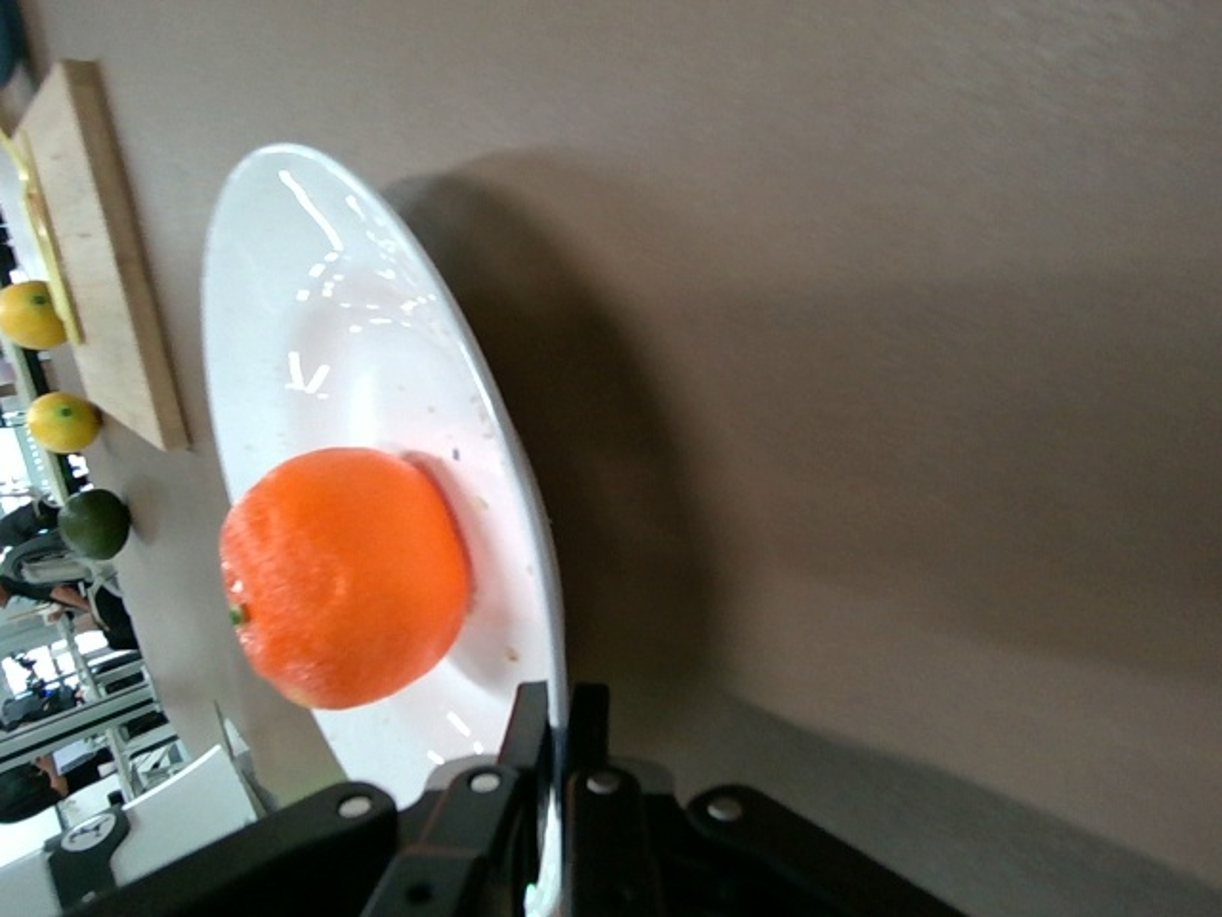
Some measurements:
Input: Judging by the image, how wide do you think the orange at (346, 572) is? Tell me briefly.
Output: I'd say 6.0 cm.
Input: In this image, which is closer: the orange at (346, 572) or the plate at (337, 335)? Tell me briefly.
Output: Looks like the orange.
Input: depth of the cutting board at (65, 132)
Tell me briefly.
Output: Close to 46.5 cm.
